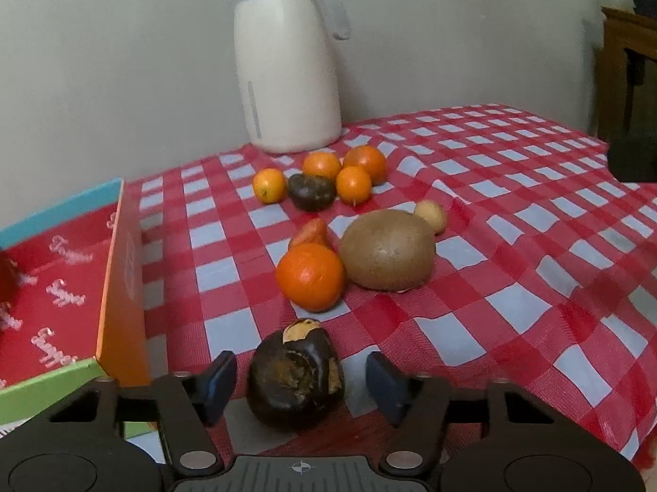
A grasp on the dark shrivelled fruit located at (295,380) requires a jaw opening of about 1.7in.
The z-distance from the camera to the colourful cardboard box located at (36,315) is 9.1in.
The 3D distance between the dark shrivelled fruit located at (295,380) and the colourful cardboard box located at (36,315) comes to 9.3in.
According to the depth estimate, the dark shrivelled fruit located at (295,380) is 5.6in from the camera.
